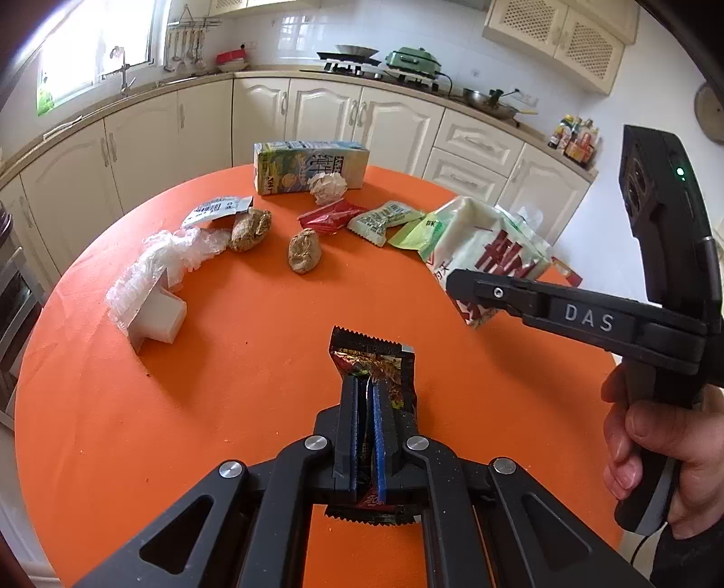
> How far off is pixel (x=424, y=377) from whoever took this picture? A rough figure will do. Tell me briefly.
Roughly 17 centimetres from the viewpoint.
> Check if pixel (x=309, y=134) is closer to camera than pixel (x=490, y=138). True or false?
false
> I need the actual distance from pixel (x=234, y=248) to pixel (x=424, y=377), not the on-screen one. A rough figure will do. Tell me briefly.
Roughly 17 centimetres in a straight line.
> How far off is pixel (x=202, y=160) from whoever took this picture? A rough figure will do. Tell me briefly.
Pixel (x=202, y=160) sits about 135 centimetres away.
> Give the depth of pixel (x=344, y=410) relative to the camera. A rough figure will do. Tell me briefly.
Around 10 centimetres.
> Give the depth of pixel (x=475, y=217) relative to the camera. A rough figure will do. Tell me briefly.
18 centimetres or so.
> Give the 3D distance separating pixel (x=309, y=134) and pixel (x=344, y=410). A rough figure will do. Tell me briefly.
That's roughly 171 centimetres.
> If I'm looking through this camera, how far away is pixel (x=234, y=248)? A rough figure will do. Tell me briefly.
Roughly 20 centimetres from the viewpoint.
